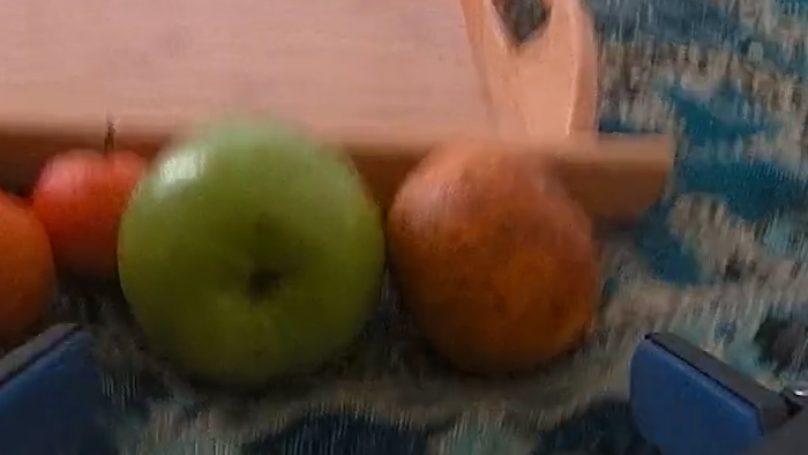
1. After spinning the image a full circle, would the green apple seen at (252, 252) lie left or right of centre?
left
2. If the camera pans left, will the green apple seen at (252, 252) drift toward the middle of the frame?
yes
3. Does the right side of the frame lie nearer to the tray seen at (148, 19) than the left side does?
no
